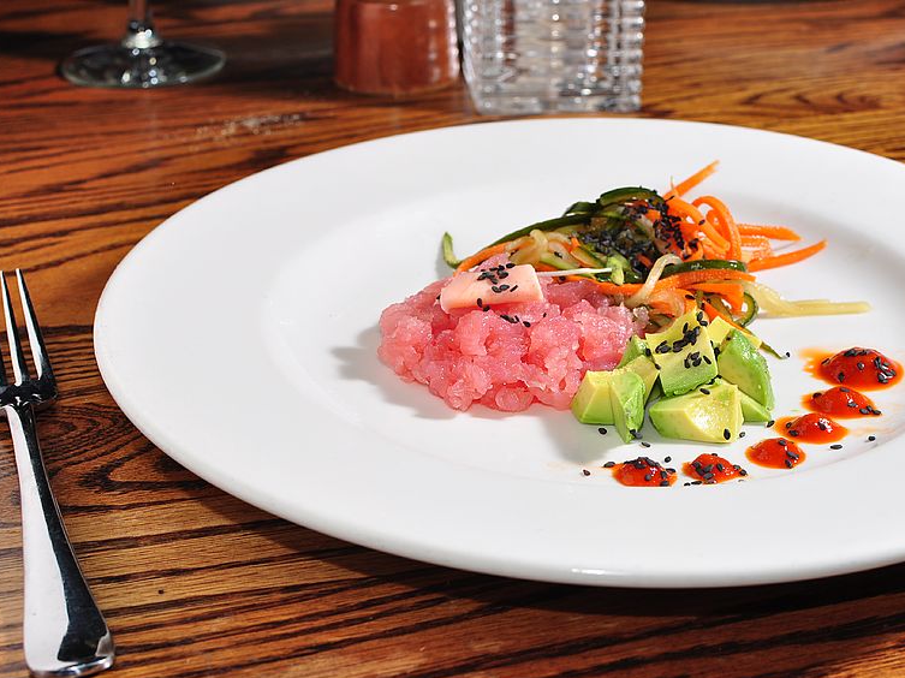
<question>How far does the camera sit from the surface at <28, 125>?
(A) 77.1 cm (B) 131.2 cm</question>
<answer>(A) 77.1 cm</answer>
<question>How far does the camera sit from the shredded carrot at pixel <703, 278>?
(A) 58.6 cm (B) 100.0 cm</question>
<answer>(A) 58.6 cm</answer>
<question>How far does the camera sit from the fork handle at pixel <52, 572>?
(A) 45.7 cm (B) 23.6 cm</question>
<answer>(A) 45.7 cm</answer>
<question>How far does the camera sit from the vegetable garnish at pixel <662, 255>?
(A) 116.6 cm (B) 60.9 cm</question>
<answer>(B) 60.9 cm</answer>
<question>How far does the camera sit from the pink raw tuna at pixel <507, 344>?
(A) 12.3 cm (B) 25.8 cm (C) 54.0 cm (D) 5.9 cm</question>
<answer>(C) 54.0 cm</answer>
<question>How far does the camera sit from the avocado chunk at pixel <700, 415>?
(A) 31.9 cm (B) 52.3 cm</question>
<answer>(B) 52.3 cm</answer>
